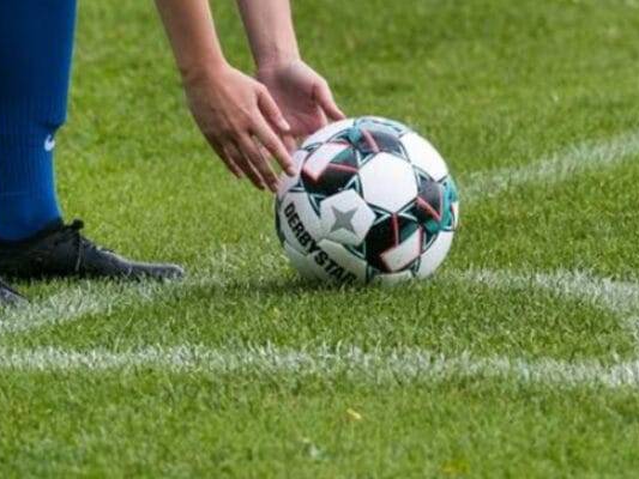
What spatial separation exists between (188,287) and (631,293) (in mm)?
1096

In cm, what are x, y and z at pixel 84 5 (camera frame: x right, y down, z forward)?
(-117, -117, 2163)

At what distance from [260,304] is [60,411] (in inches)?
67.3

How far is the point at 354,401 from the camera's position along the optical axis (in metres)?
7.59

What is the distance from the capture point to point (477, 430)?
7209 mm

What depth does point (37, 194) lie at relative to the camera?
35.3 feet

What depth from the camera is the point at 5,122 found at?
10683 millimetres

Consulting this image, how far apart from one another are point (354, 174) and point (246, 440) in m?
2.45

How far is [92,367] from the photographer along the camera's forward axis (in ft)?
27.3

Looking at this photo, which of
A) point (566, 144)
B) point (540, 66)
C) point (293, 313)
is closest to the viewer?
point (293, 313)

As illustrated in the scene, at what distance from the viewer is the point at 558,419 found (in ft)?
24.0

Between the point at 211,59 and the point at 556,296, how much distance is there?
3.95 feet

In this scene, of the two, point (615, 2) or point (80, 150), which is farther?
point (615, 2)

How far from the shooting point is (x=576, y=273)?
9.99 metres

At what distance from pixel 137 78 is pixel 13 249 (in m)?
7.45

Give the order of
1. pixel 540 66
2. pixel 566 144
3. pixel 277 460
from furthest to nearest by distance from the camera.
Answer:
1. pixel 540 66
2. pixel 566 144
3. pixel 277 460

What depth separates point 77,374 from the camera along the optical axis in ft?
26.7

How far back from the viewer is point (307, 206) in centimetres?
950

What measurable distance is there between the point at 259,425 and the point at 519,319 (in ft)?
5.50

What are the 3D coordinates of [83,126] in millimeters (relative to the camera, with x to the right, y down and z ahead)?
(-883, -424, 16261)

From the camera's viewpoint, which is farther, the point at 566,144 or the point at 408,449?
the point at 566,144

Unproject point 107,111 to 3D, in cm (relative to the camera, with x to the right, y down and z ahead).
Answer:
(-82, -49, 1681)

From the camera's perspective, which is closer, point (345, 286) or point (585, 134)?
point (345, 286)
